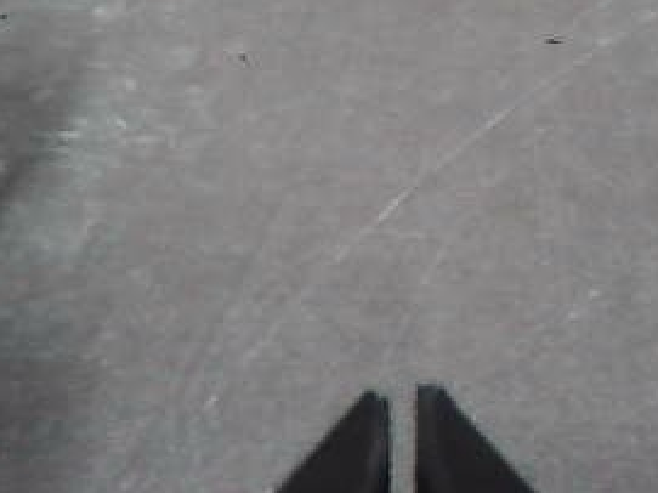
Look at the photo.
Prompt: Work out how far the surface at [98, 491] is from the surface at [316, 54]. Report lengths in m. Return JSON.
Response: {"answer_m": 0.217}

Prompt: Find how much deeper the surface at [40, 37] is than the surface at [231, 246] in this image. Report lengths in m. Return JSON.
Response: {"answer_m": 0.101}

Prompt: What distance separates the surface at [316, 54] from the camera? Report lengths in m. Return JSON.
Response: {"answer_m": 0.428}

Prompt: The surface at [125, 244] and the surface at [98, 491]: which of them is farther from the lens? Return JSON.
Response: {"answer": "surface at [125, 244]"}

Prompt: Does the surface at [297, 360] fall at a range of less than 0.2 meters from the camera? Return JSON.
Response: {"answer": false}

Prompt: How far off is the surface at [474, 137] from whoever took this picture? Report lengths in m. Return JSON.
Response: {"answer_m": 0.382}

